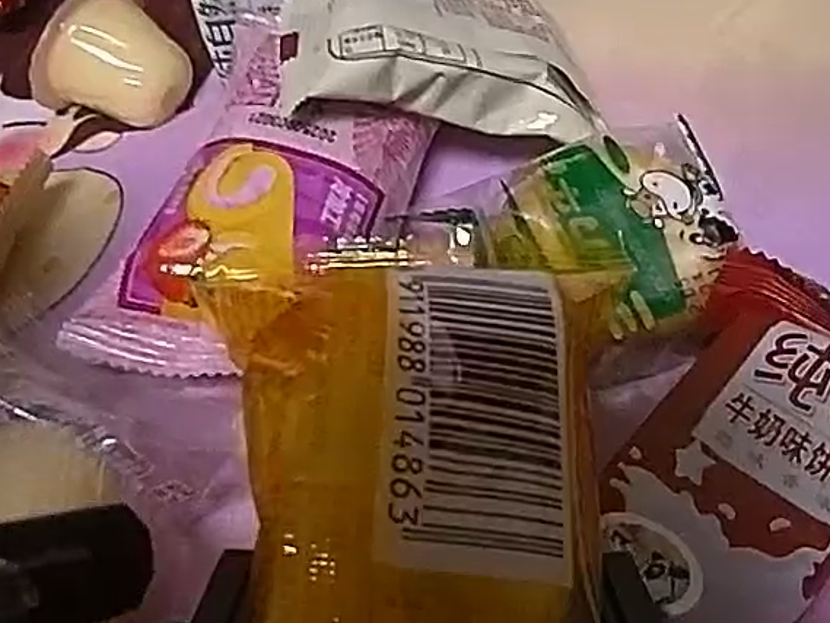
Does the barcode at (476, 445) come in wider than 4 cm? Return a boolean.
False
The red biscuit pack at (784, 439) stays put; if you carried the barcode there, would you move it right or left across the image?
Right.
